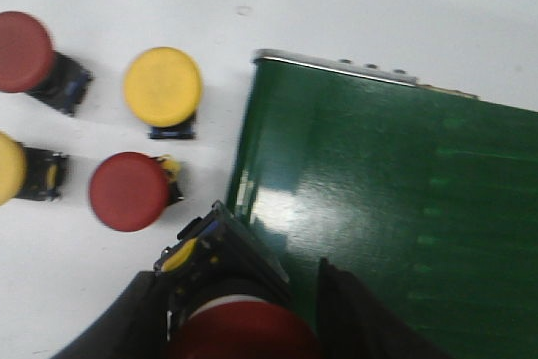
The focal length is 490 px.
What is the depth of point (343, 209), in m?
0.243
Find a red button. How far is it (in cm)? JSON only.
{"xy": [12, 51], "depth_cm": 23.1}
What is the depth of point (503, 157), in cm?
24.5
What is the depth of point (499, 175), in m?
0.245
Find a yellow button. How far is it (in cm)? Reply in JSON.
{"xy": [163, 81], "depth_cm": 23.4}
